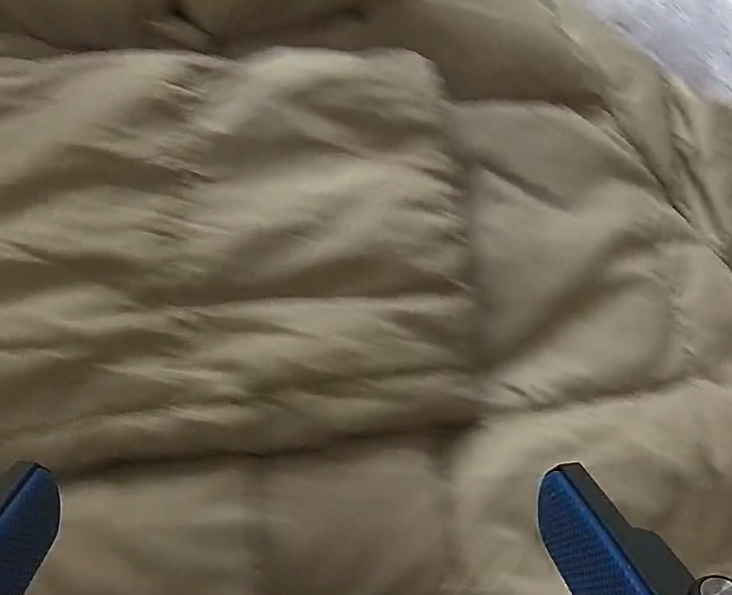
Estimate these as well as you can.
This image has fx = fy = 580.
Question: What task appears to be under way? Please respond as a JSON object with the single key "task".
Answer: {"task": "handling or folding a padded fabric item"}

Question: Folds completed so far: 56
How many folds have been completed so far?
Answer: A total of 56 folds have been completed so far.

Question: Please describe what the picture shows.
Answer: The picture shows two blue gripper fingers in front of a tan, quilted, padded fabric item, with a pale surface visible in the upper right corner.

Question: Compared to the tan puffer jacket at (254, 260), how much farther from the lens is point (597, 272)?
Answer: About 4.5 cm further away.

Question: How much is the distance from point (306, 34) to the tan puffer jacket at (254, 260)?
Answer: It's about 10.5 cm.

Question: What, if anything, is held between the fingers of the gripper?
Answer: Nothing appears to be gripped

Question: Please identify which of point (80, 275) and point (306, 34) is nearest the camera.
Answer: Point (80, 275) is nearer.

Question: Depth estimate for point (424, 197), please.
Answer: Depth: 20.0 cm.

